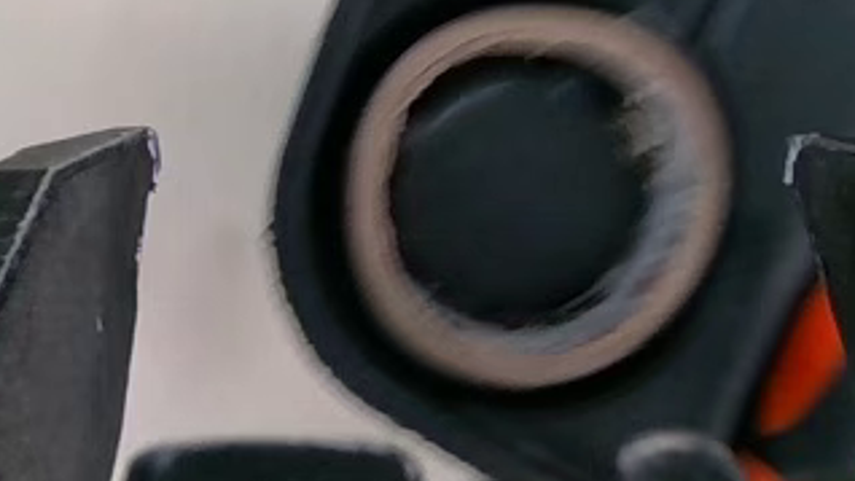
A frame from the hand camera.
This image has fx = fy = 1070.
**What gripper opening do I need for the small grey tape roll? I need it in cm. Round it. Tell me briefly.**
Around 5 cm across.

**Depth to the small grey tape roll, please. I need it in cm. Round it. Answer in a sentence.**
I'd say 13 cm.

